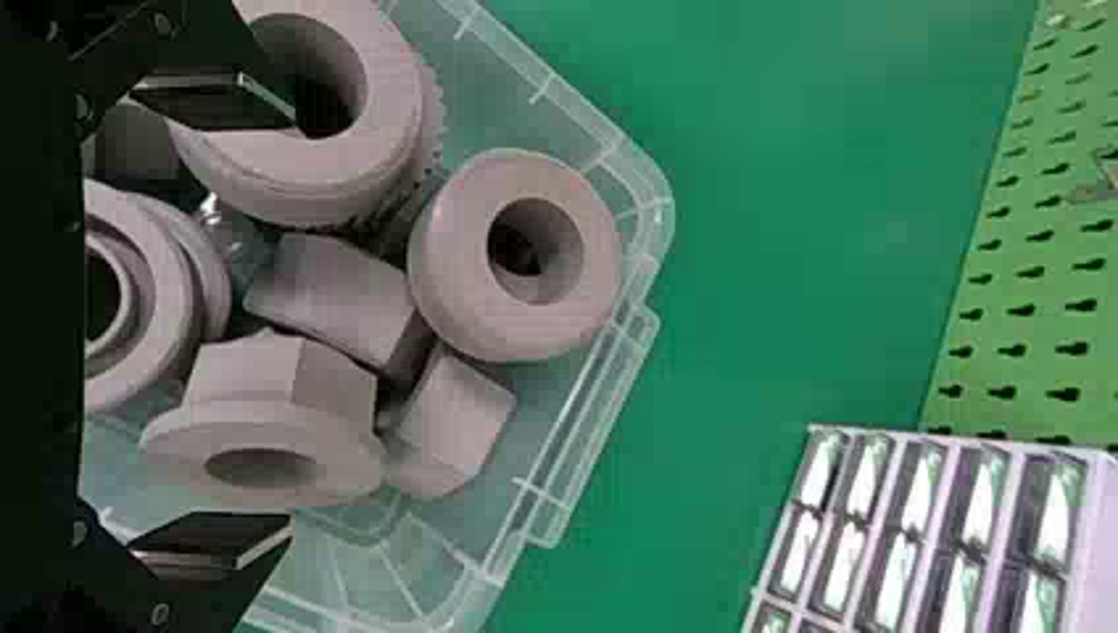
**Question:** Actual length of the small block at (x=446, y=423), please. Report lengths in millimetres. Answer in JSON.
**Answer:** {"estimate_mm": 78}

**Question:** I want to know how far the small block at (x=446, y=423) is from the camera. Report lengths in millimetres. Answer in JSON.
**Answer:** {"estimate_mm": 301}

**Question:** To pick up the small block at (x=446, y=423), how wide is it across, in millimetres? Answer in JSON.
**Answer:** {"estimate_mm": 53}

